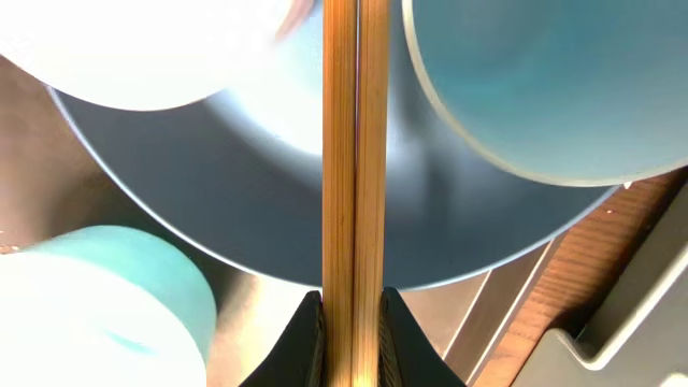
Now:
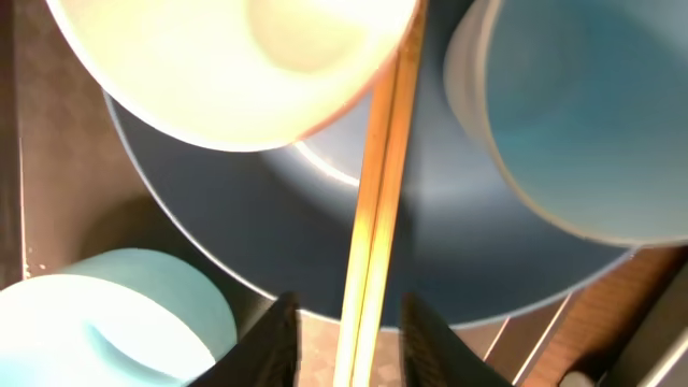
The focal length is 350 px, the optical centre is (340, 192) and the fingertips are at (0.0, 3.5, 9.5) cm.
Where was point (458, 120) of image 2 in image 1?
[418, 78]
